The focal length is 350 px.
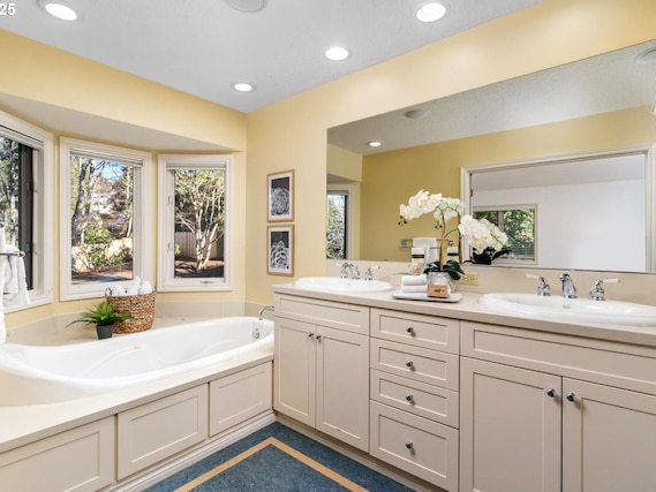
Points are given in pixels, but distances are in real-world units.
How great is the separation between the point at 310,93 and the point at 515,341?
2.28 m

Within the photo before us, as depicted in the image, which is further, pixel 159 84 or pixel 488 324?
pixel 159 84

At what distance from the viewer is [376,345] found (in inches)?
71.8

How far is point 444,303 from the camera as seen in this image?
1673mm

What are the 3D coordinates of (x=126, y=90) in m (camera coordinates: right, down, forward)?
(-1.44, -1.11, 2.52)

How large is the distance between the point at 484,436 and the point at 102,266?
10.2 ft

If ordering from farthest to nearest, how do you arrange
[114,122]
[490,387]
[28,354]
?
[114,122]
[28,354]
[490,387]

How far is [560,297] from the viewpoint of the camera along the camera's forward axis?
1656mm

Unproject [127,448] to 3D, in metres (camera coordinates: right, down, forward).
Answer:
(-0.96, 0.97, 1.68)

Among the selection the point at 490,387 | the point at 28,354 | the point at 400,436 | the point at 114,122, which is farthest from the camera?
the point at 114,122

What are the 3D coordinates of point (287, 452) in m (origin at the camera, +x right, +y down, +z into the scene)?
(-0.23, 1.20, 2.04)

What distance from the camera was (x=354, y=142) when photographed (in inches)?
99.5

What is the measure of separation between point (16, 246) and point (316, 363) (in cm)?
222

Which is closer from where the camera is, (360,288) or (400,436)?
(400,436)

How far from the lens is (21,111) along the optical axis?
88.8 inches

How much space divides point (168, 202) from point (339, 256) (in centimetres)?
178

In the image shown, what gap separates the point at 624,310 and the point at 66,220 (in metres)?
3.55

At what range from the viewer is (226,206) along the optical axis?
3311 mm

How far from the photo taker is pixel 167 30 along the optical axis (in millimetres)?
2016

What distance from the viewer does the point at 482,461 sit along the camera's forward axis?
149 cm

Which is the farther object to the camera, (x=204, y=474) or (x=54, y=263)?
(x=54, y=263)

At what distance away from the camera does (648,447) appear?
1165 mm

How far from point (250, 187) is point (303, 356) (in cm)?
176
